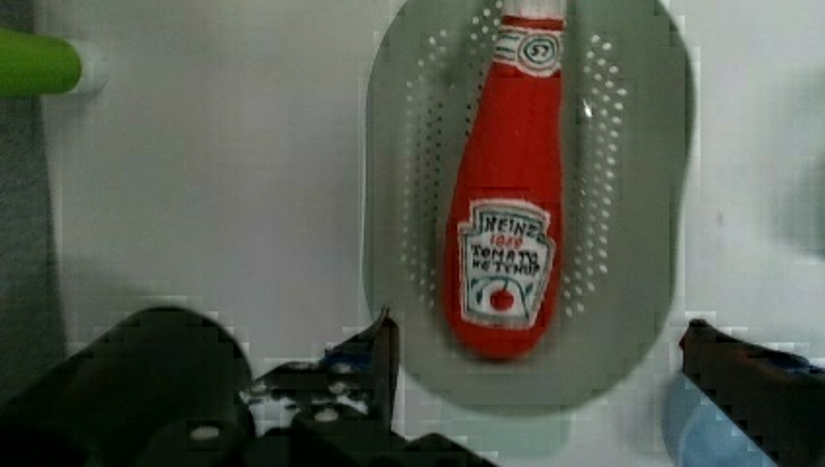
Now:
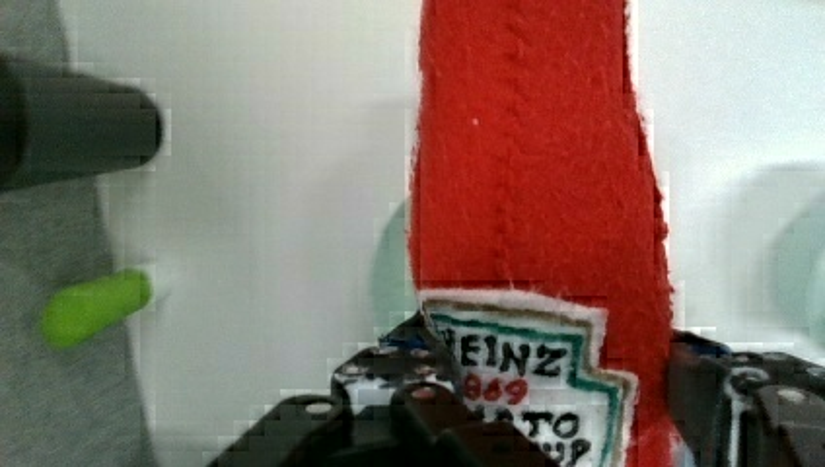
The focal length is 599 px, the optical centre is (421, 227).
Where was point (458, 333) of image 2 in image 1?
moved
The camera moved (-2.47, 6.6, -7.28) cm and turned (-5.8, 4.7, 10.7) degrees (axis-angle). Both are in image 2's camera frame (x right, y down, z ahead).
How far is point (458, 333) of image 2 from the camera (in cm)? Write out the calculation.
Match in image 1: it moved, so can't triangulate
Estimated depth ≈ 13.8 cm
